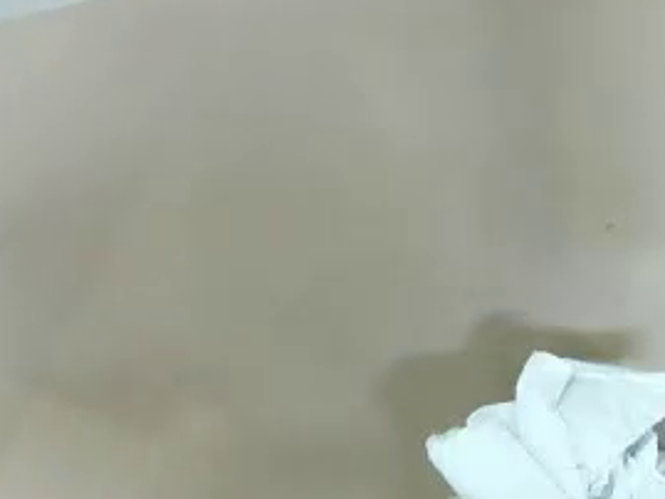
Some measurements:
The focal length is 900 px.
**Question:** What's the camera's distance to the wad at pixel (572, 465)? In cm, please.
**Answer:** I'd estimate 13.4 cm.

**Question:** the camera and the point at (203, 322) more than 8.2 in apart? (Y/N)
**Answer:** N

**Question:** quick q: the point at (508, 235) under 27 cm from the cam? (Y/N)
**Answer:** Y

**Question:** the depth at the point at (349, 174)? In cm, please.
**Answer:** The camera is 14.6 cm from the point at (349, 174).

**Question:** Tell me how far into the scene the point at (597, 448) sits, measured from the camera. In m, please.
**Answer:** Maybe 0.135 m.

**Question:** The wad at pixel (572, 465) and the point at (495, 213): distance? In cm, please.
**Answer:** I'd say 4.3 cm.

